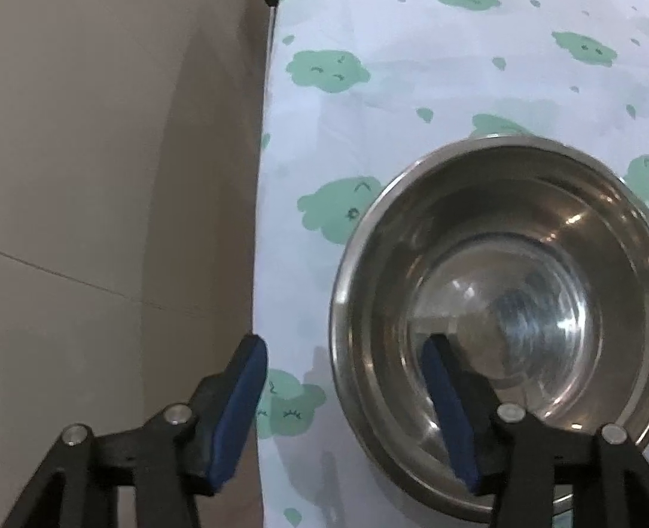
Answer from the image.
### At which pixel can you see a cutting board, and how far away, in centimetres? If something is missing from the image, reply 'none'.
none

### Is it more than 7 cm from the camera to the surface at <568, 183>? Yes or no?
yes

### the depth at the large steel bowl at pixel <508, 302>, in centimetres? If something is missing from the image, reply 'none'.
17.3 cm

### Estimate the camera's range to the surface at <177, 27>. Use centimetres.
54.9 cm

